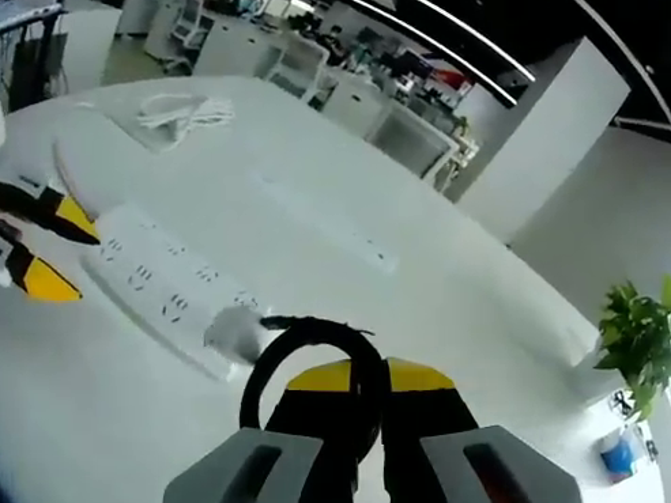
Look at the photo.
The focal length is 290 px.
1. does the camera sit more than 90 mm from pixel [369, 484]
Yes.
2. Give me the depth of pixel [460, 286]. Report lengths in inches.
About 21.8 in from the camera.
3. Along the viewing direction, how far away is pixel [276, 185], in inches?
19.1 in from the camera.
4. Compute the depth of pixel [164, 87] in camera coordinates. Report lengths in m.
It's 0.535 m away.
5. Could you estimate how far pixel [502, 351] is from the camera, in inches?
Depth: 17.9 in.
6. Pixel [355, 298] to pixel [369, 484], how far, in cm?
About 23.9 cm, straight-line.
